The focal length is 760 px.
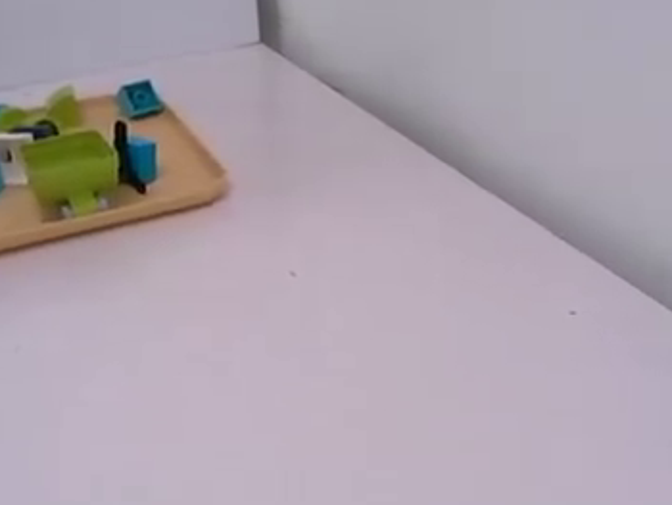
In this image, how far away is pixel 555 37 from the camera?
0.519 m

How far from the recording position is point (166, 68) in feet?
2.900

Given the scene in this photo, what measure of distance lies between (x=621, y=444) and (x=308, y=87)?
1.800 feet

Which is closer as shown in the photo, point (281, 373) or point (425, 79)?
point (281, 373)

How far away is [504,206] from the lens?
1.856 feet

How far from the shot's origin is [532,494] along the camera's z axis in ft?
1.093

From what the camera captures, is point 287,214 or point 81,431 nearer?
point 81,431

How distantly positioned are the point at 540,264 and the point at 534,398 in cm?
13.4

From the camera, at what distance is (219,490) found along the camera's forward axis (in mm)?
337

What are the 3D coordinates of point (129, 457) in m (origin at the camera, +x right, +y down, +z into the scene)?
(-0.099, 0.098, 0.354)

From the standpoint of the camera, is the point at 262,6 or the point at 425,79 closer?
the point at 425,79

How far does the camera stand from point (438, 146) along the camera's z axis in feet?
2.238

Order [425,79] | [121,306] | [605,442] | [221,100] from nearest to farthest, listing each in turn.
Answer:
[605,442]
[121,306]
[425,79]
[221,100]

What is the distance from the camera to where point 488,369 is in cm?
40.6

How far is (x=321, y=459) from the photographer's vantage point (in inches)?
13.88

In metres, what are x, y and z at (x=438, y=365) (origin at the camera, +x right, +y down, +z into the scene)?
(0.055, 0.062, 0.410)

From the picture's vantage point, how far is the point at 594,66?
493 mm

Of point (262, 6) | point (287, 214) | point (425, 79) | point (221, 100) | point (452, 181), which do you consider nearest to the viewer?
point (287, 214)

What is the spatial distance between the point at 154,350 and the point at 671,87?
33.4 cm

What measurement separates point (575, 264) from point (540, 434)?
0.544 ft

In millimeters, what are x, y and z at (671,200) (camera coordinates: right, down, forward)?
(202, -31, 461)

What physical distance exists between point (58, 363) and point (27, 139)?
25.4 centimetres

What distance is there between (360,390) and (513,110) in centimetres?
28.3
